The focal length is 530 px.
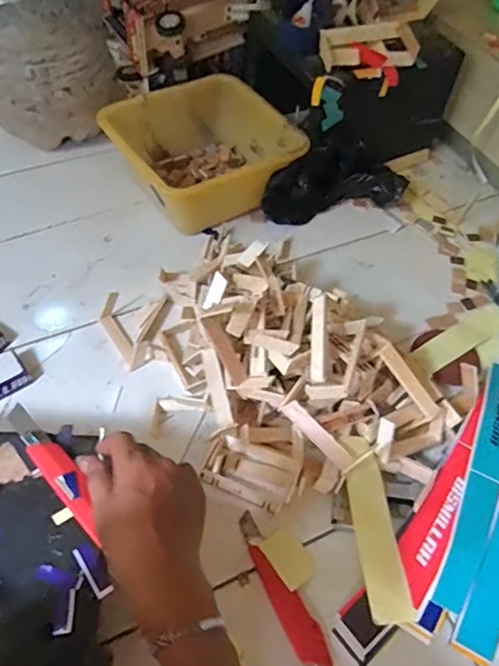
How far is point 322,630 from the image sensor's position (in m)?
0.549

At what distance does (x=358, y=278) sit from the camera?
0.840m

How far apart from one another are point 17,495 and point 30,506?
0.058 ft

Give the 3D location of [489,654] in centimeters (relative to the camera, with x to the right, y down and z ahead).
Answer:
(24.7, 33.1, 54.6)

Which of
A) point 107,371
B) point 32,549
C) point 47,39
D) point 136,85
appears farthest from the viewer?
point 136,85

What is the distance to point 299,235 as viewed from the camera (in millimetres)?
886

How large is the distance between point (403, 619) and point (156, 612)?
1.003 feet

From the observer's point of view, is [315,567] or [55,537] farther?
[315,567]

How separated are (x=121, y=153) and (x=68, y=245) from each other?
0.201 m

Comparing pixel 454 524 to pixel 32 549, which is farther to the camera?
pixel 454 524

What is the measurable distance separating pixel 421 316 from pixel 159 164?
52.0 centimetres

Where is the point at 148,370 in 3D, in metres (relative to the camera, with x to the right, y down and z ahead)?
(-0.137, 0.051, 0.721)

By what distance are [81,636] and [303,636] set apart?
236 mm

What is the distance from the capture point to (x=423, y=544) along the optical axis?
0.578 meters

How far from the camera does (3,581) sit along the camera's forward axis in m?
0.440

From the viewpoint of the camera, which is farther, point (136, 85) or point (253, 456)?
point (136, 85)

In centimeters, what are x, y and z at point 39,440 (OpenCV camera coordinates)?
(-20.3, 10.4, 51.2)

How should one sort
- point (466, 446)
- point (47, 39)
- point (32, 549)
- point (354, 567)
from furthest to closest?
point (47, 39)
point (466, 446)
point (354, 567)
point (32, 549)

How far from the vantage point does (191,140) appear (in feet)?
3.204

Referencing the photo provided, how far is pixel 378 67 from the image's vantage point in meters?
0.811

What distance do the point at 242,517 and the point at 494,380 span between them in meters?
0.386

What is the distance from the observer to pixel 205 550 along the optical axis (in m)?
0.591

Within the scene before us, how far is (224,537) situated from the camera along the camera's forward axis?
597mm
